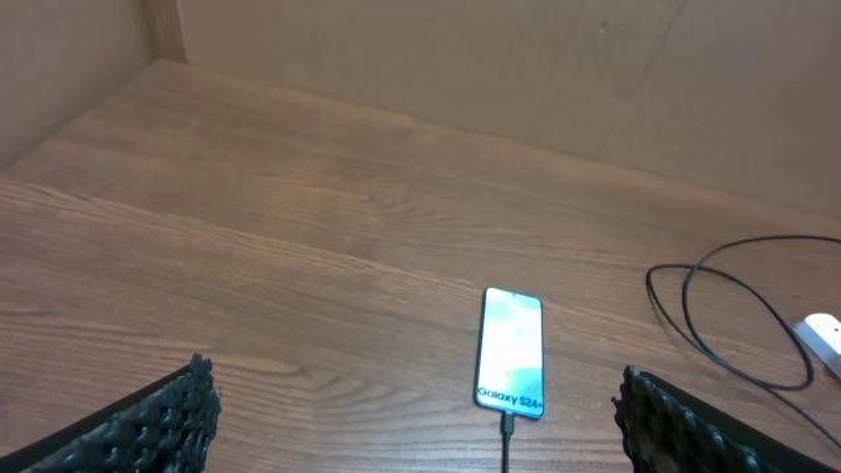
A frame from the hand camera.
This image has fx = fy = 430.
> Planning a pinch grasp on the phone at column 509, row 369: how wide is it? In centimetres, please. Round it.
8 cm
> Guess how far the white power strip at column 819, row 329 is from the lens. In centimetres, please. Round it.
58 cm.
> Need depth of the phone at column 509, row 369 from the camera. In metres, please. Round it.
Somewhere near 0.48 m.
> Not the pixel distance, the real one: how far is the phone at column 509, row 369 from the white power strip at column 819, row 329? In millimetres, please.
It's about 457 mm.
